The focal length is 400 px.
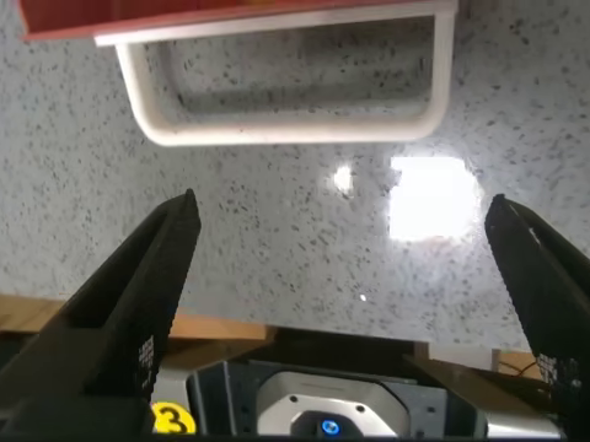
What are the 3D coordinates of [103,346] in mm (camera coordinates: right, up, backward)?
(-33, -22, -70)

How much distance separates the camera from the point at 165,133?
7.96 inches

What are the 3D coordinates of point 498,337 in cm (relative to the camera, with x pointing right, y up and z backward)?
(12.7, -7.3, -24.2)

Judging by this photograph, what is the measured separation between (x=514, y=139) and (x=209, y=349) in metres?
0.33

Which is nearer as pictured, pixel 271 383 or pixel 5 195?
pixel 5 195

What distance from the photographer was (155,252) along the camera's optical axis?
92mm

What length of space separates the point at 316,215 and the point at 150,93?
111mm

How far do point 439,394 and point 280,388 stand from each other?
140 mm

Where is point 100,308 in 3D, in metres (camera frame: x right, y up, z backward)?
(-0.039, -0.018, -0.082)

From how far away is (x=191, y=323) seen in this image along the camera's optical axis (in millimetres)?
398

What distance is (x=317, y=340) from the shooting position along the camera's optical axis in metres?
0.39

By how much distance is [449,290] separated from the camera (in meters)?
0.24

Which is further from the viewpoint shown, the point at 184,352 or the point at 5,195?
the point at 184,352

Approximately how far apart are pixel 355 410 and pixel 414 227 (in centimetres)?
20.1

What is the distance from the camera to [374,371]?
1.149ft

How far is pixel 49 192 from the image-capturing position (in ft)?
0.95

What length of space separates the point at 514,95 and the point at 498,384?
0.25 meters

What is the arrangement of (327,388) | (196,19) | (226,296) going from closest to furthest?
1. (196,19)
2. (226,296)
3. (327,388)

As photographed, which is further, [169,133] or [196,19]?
[169,133]

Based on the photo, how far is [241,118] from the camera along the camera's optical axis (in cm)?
22.8

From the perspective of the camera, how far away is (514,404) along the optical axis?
1.009 ft

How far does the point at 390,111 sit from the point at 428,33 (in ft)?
0.13

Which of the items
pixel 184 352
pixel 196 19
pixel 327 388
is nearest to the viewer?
pixel 196 19
